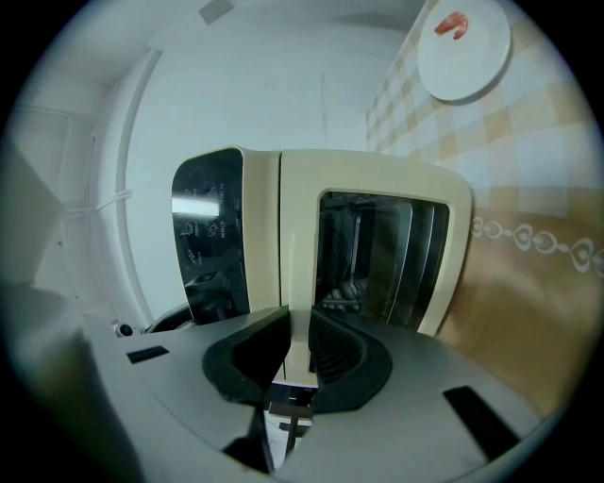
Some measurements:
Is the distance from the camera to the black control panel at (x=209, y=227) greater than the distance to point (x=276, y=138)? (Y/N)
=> N
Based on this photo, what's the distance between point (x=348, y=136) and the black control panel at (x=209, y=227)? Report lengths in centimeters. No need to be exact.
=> 45 cm
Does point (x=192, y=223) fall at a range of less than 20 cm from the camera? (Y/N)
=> Y
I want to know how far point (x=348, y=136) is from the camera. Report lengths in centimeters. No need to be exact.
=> 36 cm
